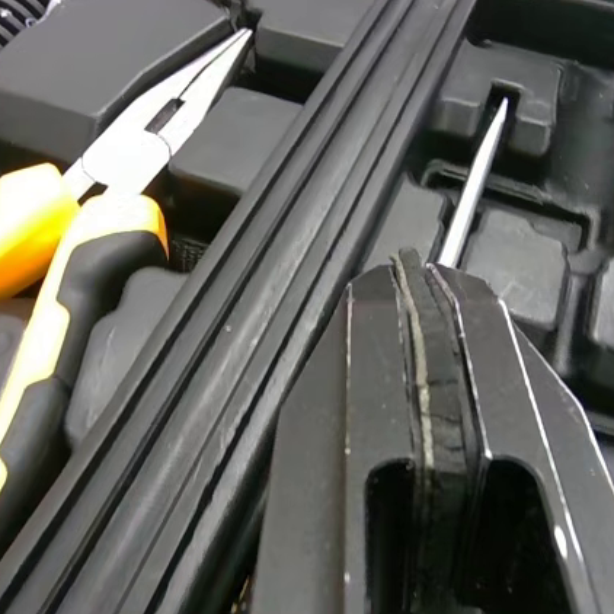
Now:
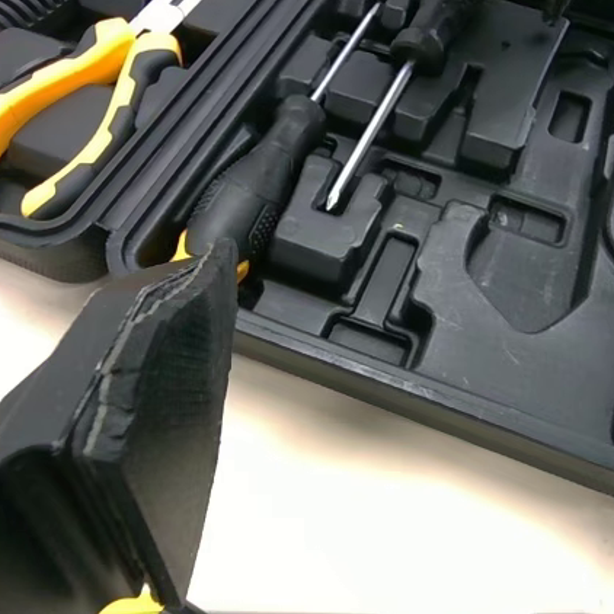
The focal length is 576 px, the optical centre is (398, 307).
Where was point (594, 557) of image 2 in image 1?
out of view
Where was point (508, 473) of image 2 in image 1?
out of view
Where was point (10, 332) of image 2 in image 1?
out of view
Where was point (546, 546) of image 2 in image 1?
out of view
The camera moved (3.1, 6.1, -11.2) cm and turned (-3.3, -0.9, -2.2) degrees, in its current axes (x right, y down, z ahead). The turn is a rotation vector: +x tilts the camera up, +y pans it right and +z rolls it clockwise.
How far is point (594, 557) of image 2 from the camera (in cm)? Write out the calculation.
Match in image 1: out of view, so can't triangulate
Estimated depth: about 15.9 cm
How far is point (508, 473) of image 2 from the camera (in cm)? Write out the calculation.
Match in image 1: out of view, so can't triangulate
Estimated depth: about 17.2 cm
